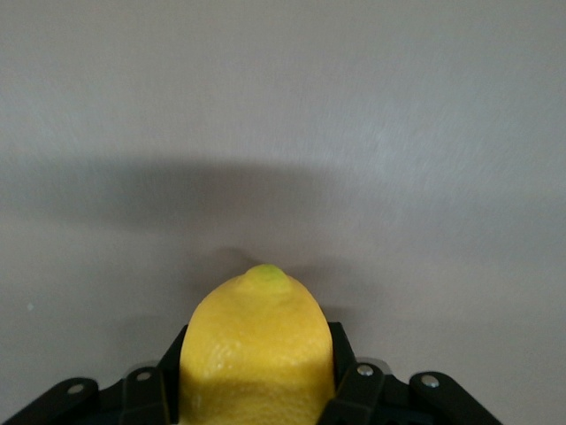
Query: The surface at (465, 108) is how far from the camera, in millimetres? Digits only.
Result: 157
Query: The surface at (240, 28) is how far from the camera, in millimetres? Digits only.
Result: 154
Query: Find the distance between the surface at (117, 281) and the camera. Use millimetres. Digits only.
Result: 170
Query: Distance of the surface at (548, 118) from the lens, in millimetres? Digits only.
Result: 157
Query: what is distance between the surface at (227, 294) and the surface at (117, 281)
Use millimetres. Digits only.
Result: 73
Query: Which of the two, the surface at (11, 164) or the surface at (227, 294), is further from the camera?
Result: surface at (11, 164)
